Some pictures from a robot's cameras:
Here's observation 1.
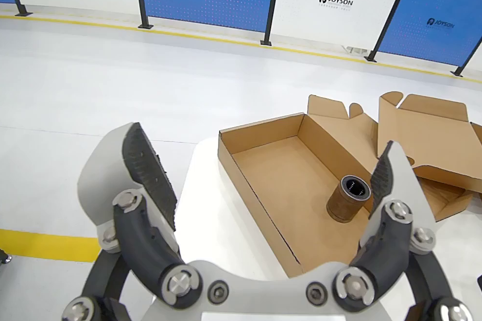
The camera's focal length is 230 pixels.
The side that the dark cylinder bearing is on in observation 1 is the right.
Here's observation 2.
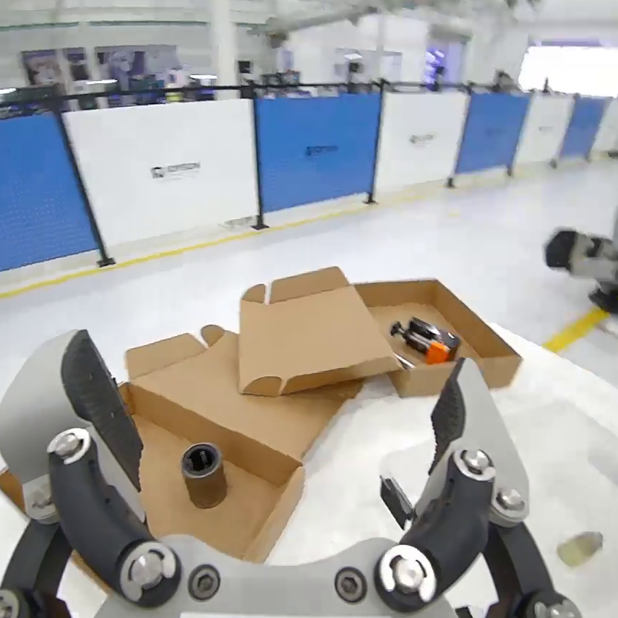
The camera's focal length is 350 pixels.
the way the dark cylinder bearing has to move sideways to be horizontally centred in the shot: right.
